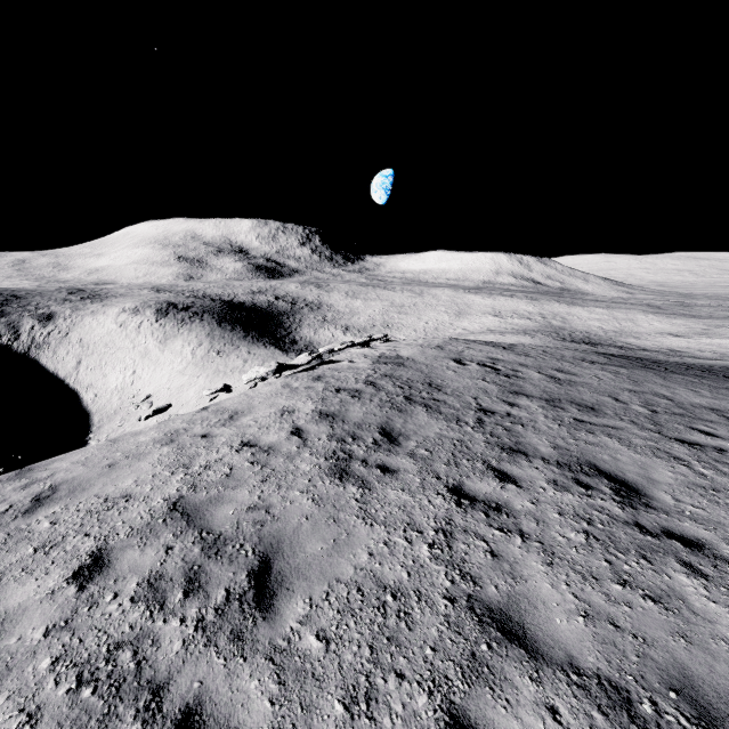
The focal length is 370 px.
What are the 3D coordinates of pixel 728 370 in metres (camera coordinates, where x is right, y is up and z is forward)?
(17.52, -0.30, 17.64)

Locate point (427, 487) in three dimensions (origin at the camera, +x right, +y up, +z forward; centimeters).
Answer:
(99, -196, 580)

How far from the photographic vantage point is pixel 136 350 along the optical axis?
2543 inches

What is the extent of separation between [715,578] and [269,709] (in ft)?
16.2

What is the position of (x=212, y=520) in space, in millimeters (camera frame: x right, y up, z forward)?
(-2032, -2095, 4875)

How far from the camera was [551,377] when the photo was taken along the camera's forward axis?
12.9m

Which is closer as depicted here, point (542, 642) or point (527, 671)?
point (527, 671)

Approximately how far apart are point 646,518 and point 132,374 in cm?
7040

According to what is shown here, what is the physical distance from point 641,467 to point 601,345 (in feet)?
183

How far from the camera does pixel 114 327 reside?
223 feet

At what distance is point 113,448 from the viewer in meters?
7.43

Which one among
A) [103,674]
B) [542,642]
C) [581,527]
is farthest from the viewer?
[581,527]

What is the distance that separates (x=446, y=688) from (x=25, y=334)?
282 feet

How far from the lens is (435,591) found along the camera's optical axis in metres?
3.88

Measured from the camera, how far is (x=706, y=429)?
8.57m

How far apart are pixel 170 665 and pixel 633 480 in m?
6.96

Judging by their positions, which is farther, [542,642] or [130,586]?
[130,586]

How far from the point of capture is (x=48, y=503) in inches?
212

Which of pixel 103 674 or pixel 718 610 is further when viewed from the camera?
pixel 718 610

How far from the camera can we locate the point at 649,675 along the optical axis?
3.11m

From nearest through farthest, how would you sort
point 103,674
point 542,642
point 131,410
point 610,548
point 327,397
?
point 103,674, point 542,642, point 610,548, point 327,397, point 131,410

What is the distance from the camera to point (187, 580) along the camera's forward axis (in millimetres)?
3926

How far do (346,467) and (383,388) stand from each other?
15.8ft
